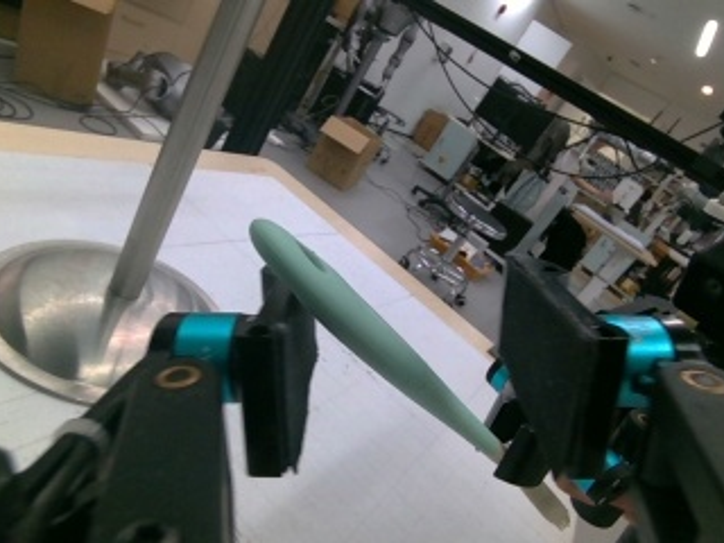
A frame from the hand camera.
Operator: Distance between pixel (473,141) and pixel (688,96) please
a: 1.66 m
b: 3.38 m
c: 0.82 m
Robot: a
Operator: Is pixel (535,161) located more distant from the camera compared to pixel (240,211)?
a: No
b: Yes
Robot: b
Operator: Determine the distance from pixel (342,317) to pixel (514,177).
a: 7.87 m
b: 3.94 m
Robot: b
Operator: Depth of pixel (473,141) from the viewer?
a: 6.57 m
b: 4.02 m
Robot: b
